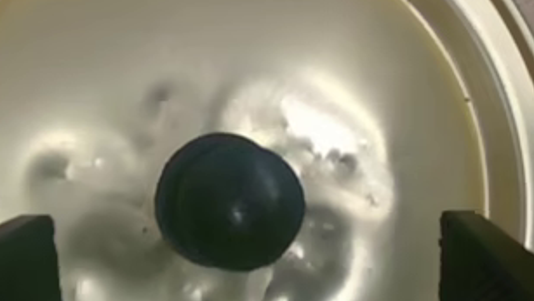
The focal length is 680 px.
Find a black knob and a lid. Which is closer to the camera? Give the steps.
Black knob: pixel (230, 202), depth ≈ 12.2 cm
Lid: pixel (188, 39), depth ≈ 15.5 cm
Compare the depths: 12.2 < 15.5
Closer to the camera: black knob
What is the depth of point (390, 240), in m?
0.157
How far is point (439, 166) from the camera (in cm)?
16.5
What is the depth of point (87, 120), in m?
0.145
